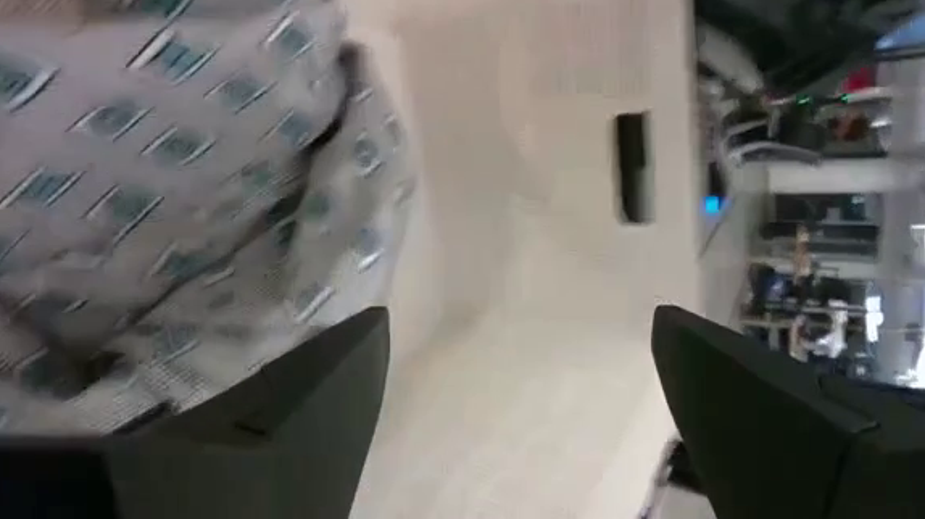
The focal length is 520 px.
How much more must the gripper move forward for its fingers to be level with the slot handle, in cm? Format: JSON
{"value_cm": 26.4}
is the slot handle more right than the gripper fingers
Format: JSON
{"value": true}
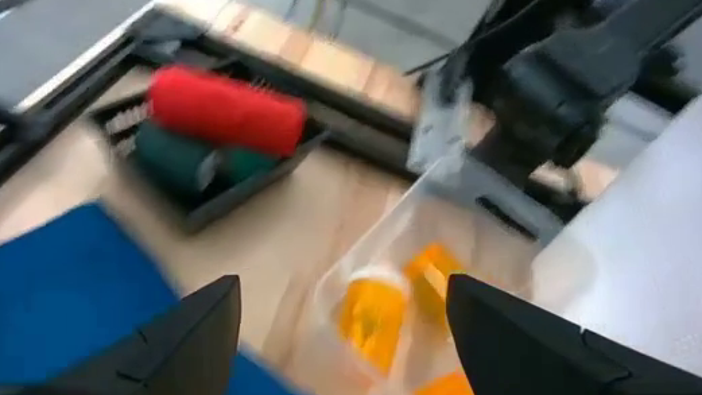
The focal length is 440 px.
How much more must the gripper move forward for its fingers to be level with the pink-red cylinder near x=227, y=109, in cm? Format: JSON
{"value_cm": 21.0}
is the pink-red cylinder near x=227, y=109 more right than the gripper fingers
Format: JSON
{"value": false}
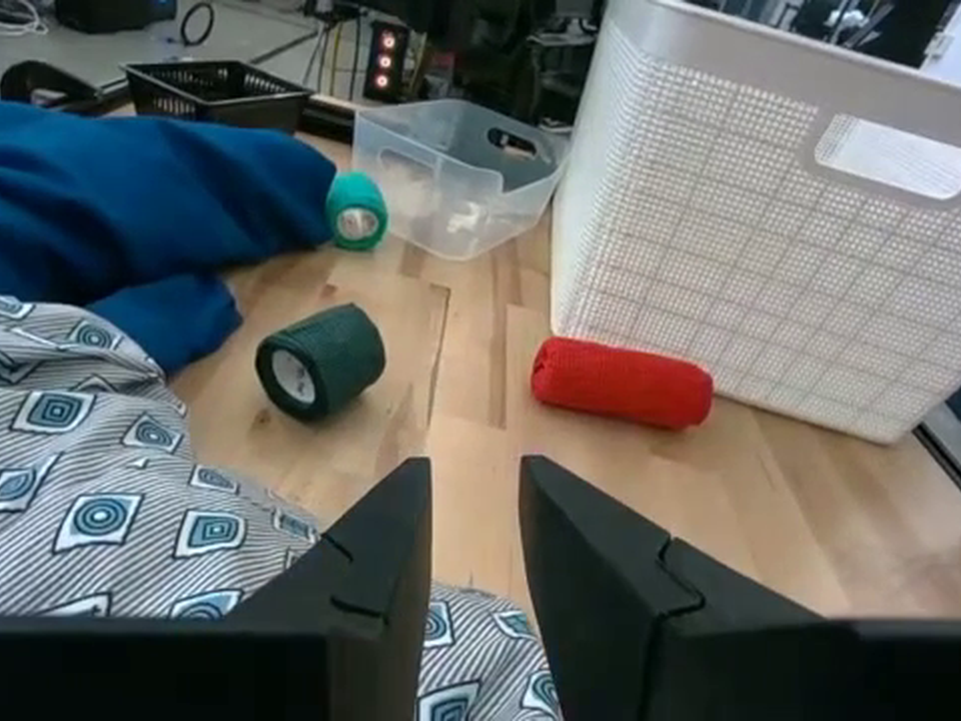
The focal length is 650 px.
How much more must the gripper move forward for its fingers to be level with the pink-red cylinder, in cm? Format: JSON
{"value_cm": 25.6}
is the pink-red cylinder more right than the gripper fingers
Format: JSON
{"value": true}
